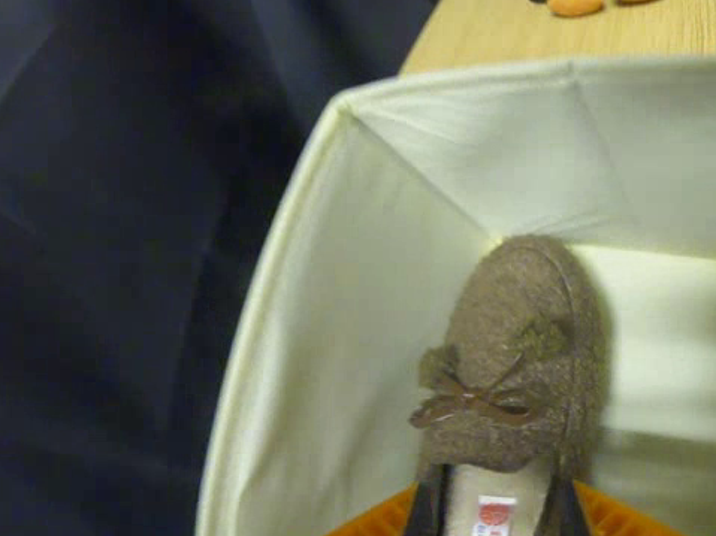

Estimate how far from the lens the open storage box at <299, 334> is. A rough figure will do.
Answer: 7 in
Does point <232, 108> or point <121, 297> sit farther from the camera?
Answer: point <232, 108>
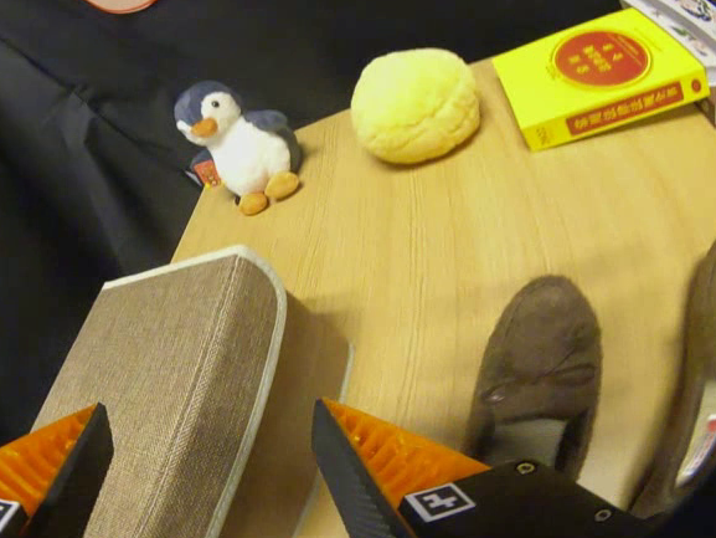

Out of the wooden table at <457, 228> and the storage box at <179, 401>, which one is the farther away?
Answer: the wooden table
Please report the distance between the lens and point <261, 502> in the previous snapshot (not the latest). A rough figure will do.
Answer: 7 in
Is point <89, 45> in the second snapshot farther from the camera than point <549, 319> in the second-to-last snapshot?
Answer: yes
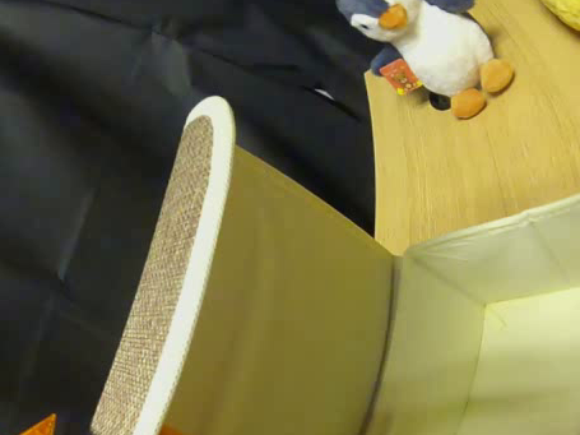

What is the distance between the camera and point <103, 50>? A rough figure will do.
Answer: 31 in
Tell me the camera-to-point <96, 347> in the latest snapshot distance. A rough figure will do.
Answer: 26 in
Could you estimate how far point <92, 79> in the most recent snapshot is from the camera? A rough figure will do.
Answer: 31 in
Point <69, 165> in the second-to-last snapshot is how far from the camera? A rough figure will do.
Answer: 31 in
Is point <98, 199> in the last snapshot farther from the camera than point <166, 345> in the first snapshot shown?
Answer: yes
